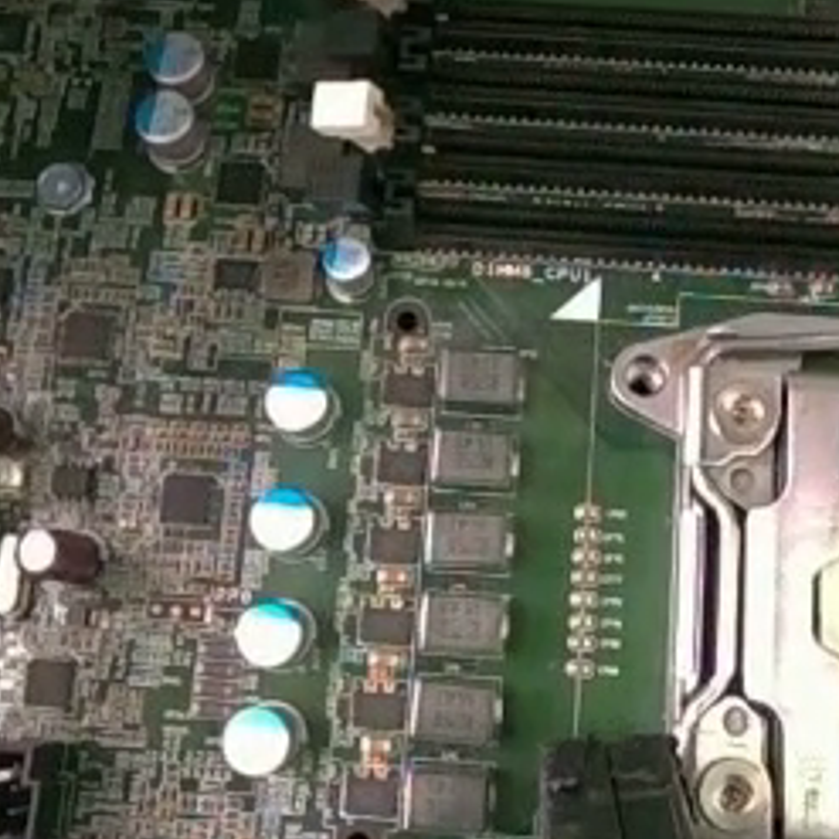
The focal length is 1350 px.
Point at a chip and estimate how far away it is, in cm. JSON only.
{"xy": [450, 708], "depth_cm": 16.2}
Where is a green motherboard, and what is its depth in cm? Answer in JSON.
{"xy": [134, 317], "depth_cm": 18.2}
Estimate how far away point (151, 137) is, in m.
0.181
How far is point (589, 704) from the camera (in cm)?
16.8
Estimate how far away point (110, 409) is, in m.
0.179
